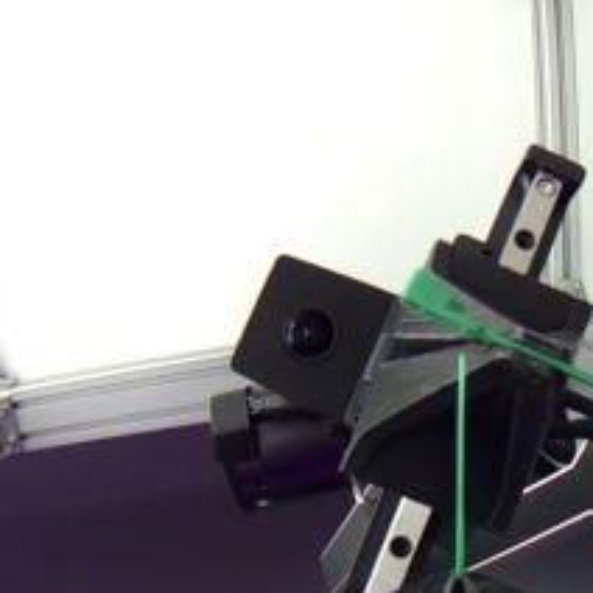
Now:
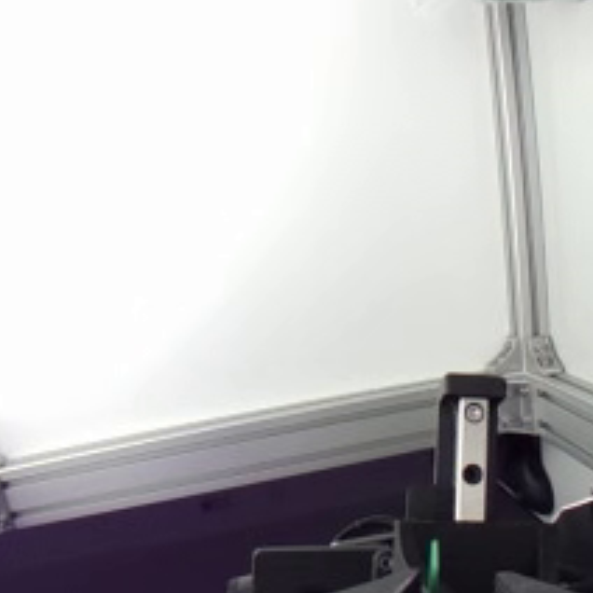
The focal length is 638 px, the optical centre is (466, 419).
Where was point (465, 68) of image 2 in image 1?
[507, 10]
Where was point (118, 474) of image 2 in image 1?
[132, 397]
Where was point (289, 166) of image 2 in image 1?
[324, 94]
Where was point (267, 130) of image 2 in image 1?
[304, 58]
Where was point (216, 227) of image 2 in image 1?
[247, 152]
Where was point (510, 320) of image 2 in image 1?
hidden
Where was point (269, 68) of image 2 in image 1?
out of view
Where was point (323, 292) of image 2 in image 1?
[352, 222]
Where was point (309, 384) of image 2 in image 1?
hidden
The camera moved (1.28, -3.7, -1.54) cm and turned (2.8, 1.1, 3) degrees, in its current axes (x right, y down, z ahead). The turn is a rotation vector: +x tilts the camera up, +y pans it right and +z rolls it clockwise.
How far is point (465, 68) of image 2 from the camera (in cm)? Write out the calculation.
In image 1: (507, 10)
Lens distortion: too large to triangulate
Estimated depth ≈ 71.6 cm
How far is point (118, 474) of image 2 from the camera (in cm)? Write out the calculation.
In image 1: (132, 397)
Lens distortion: too large to triangulate
Estimated depth ≈ 66.0 cm
